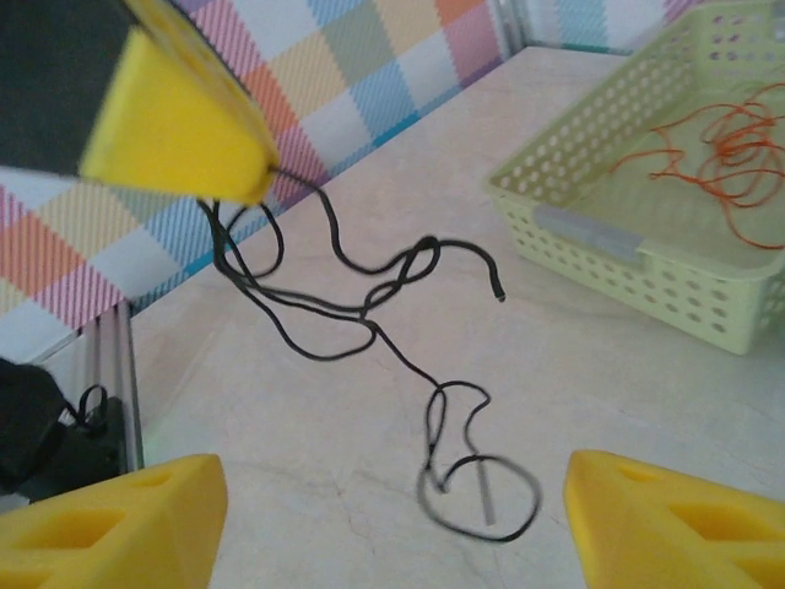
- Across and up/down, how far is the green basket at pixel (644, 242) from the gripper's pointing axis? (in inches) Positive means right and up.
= [5.7, -0.8]
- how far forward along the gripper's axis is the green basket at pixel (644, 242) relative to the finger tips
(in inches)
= 7.6
